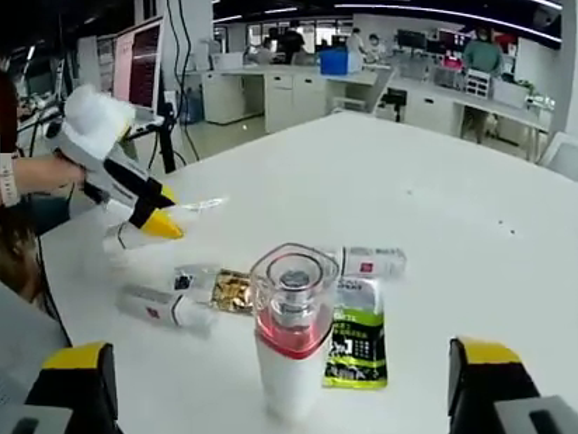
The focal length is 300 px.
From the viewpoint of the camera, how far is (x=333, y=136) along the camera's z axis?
858 millimetres

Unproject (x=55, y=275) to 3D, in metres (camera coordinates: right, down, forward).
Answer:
(-0.362, 0.093, 0.348)

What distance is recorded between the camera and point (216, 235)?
44.6 centimetres

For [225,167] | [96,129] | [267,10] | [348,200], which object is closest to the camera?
[96,129]

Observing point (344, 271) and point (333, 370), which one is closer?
point (333, 370)

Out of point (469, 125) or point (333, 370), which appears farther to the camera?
point (469, 125)

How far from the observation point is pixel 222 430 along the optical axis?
0.200m

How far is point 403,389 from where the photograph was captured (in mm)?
230

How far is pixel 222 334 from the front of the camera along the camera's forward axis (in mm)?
292

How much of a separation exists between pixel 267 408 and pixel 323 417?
50 millimetres

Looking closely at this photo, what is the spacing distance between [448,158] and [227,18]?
5.597 meters

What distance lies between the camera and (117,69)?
669 mm

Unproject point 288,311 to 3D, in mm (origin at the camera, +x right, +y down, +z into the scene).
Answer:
(0, 47, 143)

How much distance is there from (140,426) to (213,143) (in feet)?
9.951

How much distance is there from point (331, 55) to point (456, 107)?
1298mm

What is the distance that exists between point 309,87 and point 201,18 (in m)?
2.616

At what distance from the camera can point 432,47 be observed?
3.772m

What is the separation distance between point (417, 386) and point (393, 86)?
2.370m

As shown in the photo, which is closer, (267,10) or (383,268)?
(383,268)

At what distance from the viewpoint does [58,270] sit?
0.358 meters

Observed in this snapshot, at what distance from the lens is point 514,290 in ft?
1.046

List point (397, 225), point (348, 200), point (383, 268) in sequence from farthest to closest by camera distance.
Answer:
point (348, 200) > point (397, 225) > point (383, 268)

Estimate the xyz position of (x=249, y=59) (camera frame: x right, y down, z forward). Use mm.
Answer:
(-570, -2277, 3835)
